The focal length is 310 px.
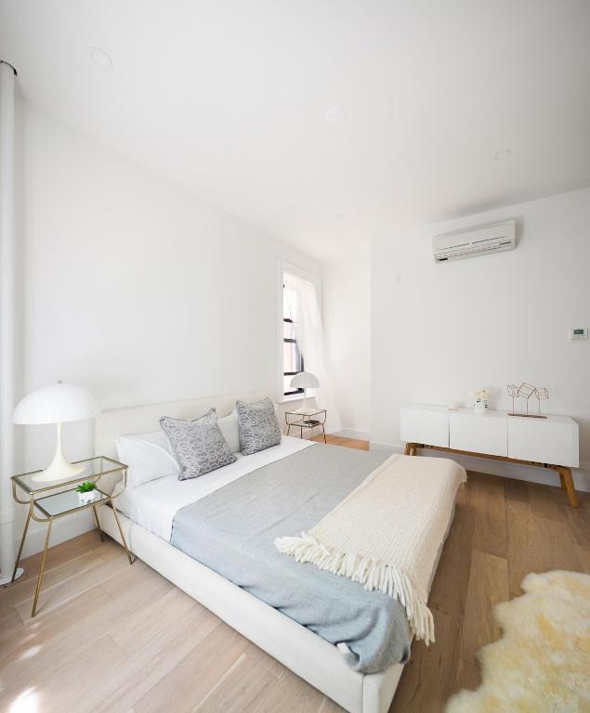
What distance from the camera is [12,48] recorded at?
1634 millimetres

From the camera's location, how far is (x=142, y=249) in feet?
8.53

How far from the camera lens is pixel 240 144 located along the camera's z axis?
90.2 inches

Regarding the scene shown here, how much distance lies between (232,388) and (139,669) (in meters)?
2.39

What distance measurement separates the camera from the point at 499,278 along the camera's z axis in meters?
3.32

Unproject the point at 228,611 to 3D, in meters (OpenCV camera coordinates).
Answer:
(-0.31, 1.17, 1.42)

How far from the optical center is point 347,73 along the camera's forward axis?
68.2 inches

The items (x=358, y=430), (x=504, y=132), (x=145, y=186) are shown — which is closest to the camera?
(x=504, y=132)

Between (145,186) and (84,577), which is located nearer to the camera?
(84,577)

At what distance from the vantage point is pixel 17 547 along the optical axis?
1.93 metres

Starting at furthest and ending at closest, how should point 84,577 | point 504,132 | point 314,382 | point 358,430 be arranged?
1. point 358,430
2. point 314,382
3. point 504,132
4. point 84,577

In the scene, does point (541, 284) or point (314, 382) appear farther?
point (314, 382)

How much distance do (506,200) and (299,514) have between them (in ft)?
11.8

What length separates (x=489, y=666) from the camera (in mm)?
1266

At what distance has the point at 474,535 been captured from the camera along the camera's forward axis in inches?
87.7

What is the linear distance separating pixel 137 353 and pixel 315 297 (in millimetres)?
2983

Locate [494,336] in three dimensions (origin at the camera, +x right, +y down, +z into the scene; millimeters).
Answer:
(2168, -217, 3350)

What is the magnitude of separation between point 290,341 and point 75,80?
139 inches

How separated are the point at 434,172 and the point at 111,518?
12.1 ft

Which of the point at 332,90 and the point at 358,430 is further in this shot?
the point at 358,430

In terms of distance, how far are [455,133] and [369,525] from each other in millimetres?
2639

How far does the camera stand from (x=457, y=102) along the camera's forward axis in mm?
1941

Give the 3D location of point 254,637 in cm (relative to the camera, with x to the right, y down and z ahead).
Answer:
(-17, 120, 132)
